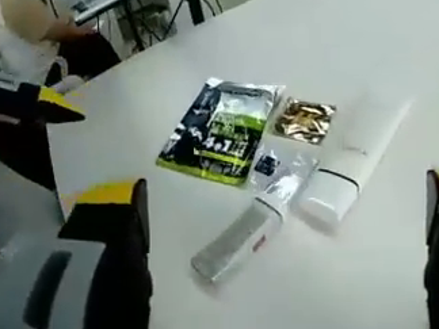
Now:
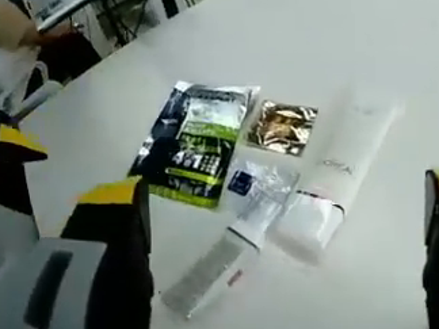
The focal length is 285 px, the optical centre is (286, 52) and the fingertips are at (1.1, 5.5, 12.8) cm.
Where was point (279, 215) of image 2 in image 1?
[301, 191]
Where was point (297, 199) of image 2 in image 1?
[317, 178]
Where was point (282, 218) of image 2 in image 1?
[303, 194]
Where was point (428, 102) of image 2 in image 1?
[437, 105]
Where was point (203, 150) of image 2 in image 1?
[232, 137]
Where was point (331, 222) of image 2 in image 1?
[347, 198]
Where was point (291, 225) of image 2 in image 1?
[311, 200]
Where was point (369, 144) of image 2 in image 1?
[383, 134]
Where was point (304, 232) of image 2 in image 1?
[322, 206]
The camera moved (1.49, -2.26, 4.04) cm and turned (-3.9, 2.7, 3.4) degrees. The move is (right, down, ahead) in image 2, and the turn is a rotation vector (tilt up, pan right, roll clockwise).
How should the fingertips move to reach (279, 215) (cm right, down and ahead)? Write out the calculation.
Match in image 1: (301, 191)
Lens distortion: too large to triangulate
Estimated depth ≈ 19.2 cm
Right of the camera ≈ -0.5 cm
Down from the camera ≈ 12.5 cm
From the fingertips = (right, down, depth) - fingertips = (-0.5, 12.5, 19.2) - (1.1, 5.5, 12.8) = (-1.6, 7.0, 6.4) cm
If I closed now, would that point be between the fingertips? no
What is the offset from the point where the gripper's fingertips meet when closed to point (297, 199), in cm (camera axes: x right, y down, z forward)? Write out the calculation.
Match in image 1: (317, 178)
Lens distortion: too large to triangulate
Estimated depth ≈ 19.7 cm
Right of the camera ≈ 0.8 cm
Down from the camera ≈ 11.3 cm
From the fingertips = (right, down, depth) - fingertips = (0.8, 11.3, 19.7) - (1.1, 5.5, 12.8) = (-0.3, 5.8, 6.9) cm
If I closed now, would that point be between the fingertips? no
